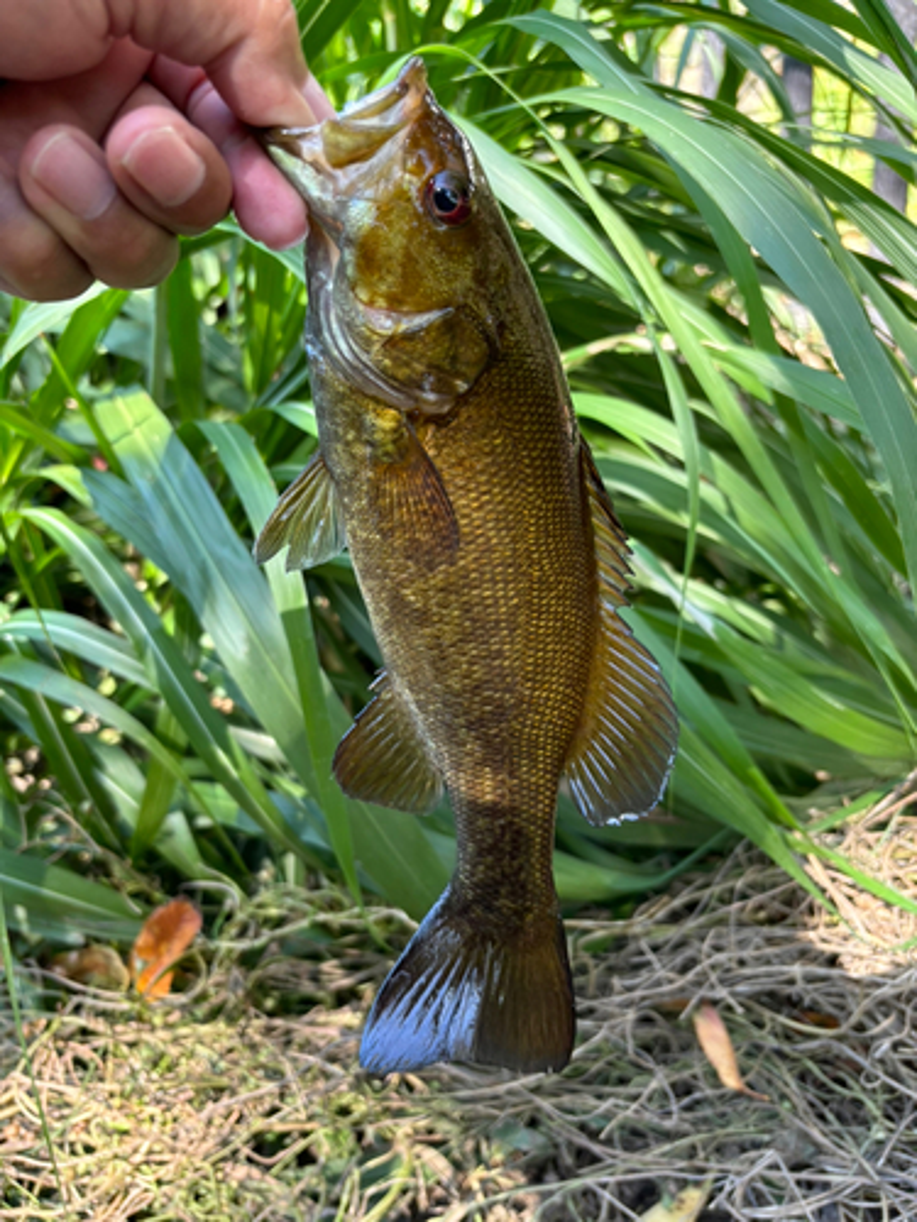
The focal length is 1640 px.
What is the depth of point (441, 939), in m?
0.452
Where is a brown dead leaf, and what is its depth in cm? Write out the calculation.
Location: (162, 947)
Edges: (140, 991), (187, 900)
Apparent size = sqrt((187 - 140)^2 + (991 - 900)^2) = 102 px
Physical size ≈ 4.0 cm
Depth = focal length * physical size / apparent size = 1640 * 4.0 / 102 = 64.3 cm
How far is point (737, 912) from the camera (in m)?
0.673
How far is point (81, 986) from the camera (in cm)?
63.6
